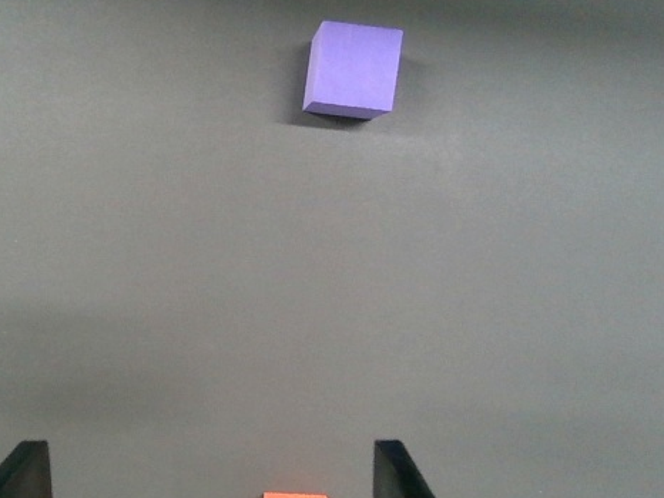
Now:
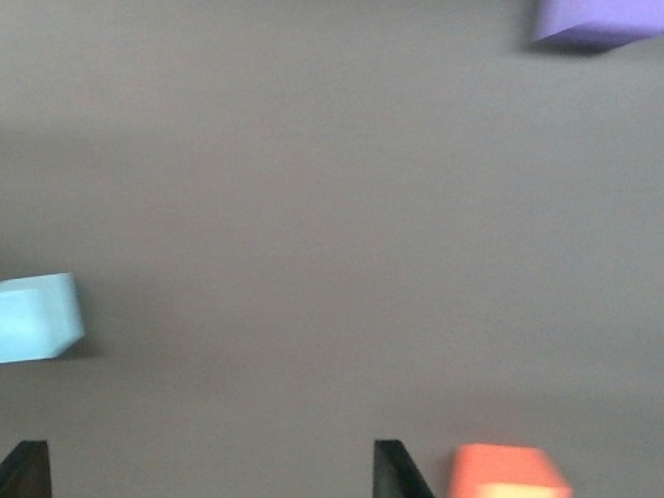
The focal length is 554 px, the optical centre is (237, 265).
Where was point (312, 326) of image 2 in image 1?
[112, 379]
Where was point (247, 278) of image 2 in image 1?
[47, 332]
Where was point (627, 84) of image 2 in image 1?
[385, 153]
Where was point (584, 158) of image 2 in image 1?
[354, 219]
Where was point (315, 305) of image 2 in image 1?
[114, 358]
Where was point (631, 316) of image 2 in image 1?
[409, 365]
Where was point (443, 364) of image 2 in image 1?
[240, 415]
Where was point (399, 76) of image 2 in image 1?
[180, 142]
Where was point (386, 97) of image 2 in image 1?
[169, 161]
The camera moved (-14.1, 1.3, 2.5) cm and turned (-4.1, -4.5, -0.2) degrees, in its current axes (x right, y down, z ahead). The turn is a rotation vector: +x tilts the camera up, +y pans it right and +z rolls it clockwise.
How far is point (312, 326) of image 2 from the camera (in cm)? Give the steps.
In image 1: (112, 379)
Lens distortion: small
With the camera's turn undone = (112, 379) rotated by (4.1, 4.5, 0.2) degrees = (158, 337)
Parallax in x = 158 - 312 = -154 px
Pixels from centre = 158 - 237 = -79 px
Depth = (focal length * move right - pixels from centre * move ahead) / parallax = (554 * (-14.1) - (-79) * 2.5) / (-154) = (-7811.4 - (-197.5)) / (-154) = -7613.9 / (-154) = 49.4 cm
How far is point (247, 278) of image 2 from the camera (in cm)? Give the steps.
In image 1: (47, 332)
Lens distortion: small
With the camera's turn undone = (47, 332) rotated by (4.1, 4.5, 0.2) degrees = (95, 290)
Parallax in x = 95 - 247 = -152 px
Pixels from centre = 95 - 237 = -142 px
Depth = (focal length * move right - pixels from centre * move ahead) / parallax = (554 * (-14.1) - (-142) * 2.5) / (-152) = (-7811.4 - (-355)) / (-152) = -7456.4 / (-152) = 49.1 cm
